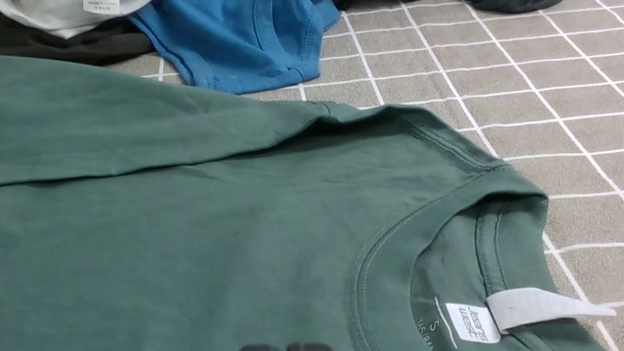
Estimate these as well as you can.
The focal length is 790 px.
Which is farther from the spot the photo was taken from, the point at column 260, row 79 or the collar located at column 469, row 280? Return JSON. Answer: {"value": "point at column 260, row 79"}
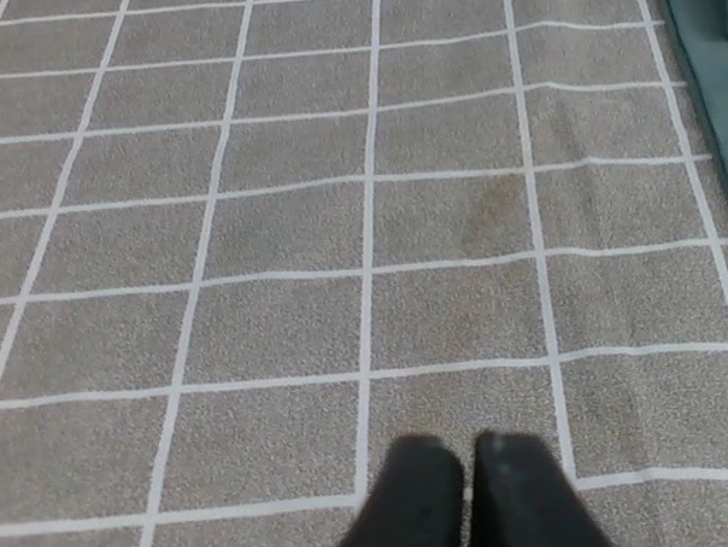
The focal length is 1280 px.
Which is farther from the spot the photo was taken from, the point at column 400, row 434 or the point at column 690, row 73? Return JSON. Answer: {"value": "point at column 690, row 73"}
